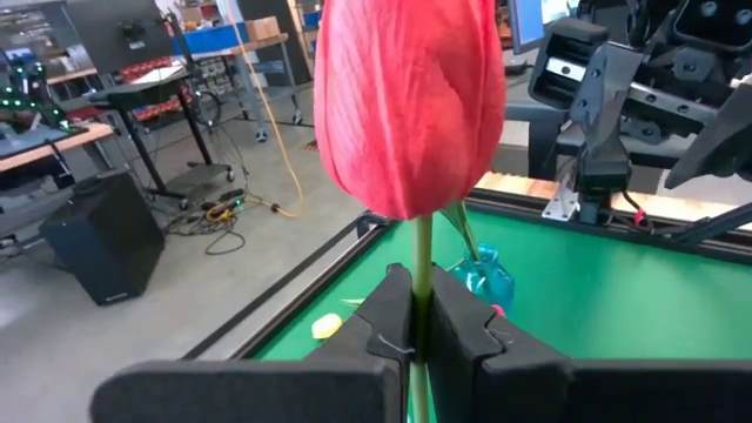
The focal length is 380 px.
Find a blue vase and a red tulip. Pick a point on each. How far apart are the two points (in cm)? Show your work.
Blue vase: pixel (482, 275), depth ~ 50.9 cm
Red tulip: pixel (408, 88), depth ~ 7.2 cm
Difference in the image plane ~ 16.8 cm
Depth difference = 50.9 - 7.2 = 43.7 cm
Straight-line distance = sqrt(difference in the image plane**2 + depth difference**2) = sqrt(16.8**2 + 43.7**2) = 46.8 cm
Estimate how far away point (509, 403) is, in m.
0.048
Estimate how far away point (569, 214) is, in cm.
72.3
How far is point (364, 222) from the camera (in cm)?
82.7
